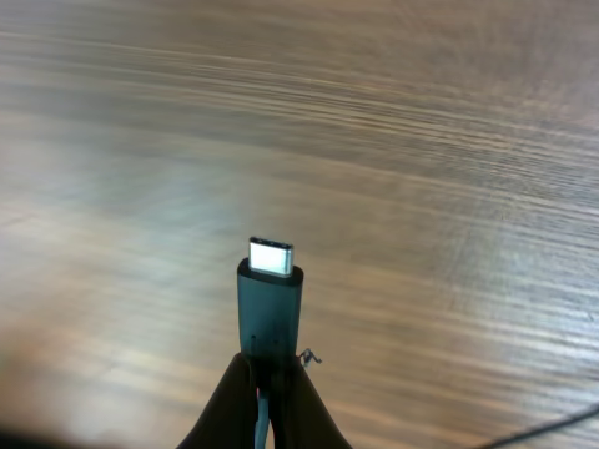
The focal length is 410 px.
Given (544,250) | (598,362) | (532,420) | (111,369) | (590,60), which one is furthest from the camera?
(111,369)

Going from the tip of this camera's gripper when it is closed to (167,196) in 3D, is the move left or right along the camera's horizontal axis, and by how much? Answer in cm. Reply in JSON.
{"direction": "left", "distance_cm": 5.2}

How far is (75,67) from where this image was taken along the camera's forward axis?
157 mm

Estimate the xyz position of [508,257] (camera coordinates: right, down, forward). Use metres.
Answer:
(0.085, 0.014, 0.173)

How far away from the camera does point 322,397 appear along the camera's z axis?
0.759ft

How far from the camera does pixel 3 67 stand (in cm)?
16.1

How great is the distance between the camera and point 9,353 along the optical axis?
0.26 meters

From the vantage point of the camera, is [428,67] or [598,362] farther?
[598,362]

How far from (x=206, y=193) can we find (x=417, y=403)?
0.519ft

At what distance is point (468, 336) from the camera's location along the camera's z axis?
0.20 metres

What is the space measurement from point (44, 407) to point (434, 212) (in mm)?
306

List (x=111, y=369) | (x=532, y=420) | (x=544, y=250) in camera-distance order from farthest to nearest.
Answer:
(x=111, y=369) > (x=532, y=420) > (x=544, y=250)

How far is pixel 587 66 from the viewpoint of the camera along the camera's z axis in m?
0.14

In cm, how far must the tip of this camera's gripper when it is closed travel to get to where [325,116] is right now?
9.8

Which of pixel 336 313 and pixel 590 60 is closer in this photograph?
pixel 590 60

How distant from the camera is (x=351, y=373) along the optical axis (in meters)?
0.22

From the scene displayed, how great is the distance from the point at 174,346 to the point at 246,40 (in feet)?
0.56

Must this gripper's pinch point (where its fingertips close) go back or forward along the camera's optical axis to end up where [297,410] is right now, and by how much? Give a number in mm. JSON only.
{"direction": "back", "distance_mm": 29}

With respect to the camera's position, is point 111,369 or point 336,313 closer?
point 336,313

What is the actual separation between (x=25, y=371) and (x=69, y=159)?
0.591 ft

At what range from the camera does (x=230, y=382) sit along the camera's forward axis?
75mm

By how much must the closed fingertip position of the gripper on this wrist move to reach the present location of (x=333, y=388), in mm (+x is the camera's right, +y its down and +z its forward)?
(27, 56, 132)

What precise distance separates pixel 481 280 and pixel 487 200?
38 mm

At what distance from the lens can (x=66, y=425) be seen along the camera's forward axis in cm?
29.3

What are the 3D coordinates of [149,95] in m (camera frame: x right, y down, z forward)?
(-0.061, -0.052, 0.159)

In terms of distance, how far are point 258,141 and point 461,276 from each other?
10.4 centimetres

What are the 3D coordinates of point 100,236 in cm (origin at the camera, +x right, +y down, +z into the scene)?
(-10.1, 0.6, 19.8)
